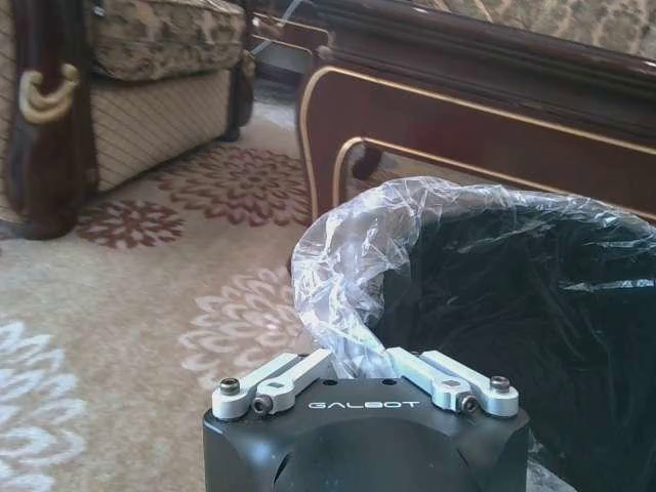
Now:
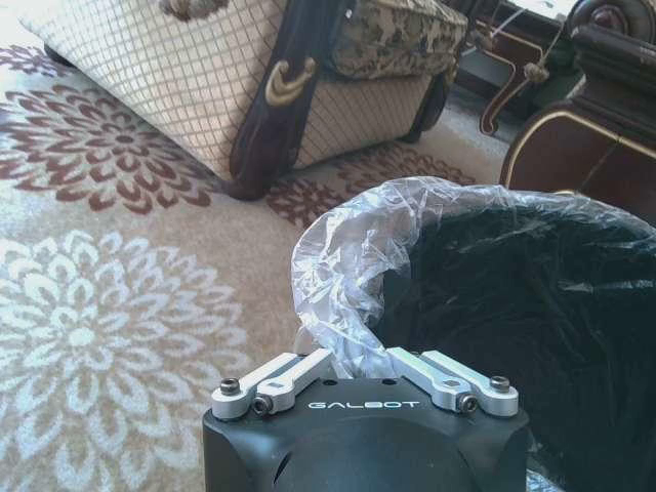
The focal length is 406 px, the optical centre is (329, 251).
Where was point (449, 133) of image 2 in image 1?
[269, 125]
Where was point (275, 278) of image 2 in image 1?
[101, 308]
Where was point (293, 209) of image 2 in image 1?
[112, 233]
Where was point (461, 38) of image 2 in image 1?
[242, 27]
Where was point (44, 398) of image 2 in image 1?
out of view
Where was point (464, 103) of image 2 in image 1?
[278, 94]
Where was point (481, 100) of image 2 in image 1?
[295, 90]
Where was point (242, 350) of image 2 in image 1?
[72, 395]
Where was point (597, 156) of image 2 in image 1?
[367, 100]
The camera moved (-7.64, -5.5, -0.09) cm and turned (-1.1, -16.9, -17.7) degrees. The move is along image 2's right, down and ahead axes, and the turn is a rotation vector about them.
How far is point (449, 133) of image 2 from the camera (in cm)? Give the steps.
Same point in image 1: (269, 125)
Lens distortion: small
Without the rotation = (269, 125) rotated by (1.1, 16.9, 17.7) degrees = (431, 121)
Disparity in x = 431 - 449 = -18 px
Pixels from centre = 431 - 329 = 102 px
Depth = (focal length × move right - pixels from centre × move ahead) / disparity = (406 × (-7.64) - 102 × (-0.09)) / (-18) = (-3101.84 - (-9.18)) / (-18) = -3092.66 / (-18) = 171.8 cm
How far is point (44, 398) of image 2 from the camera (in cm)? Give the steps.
Same point in image 1: out of view, so can't triangulate
Estimated depth ≈ 46.2 cm
